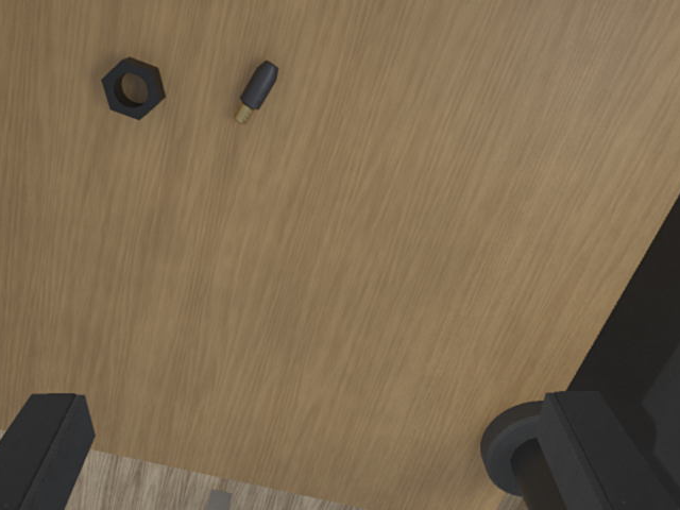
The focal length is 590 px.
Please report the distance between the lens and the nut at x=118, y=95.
366mm
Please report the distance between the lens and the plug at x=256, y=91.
366mm
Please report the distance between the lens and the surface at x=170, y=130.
388mm
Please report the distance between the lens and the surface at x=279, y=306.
446mm
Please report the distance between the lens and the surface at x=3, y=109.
378mm
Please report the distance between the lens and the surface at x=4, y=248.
417mm
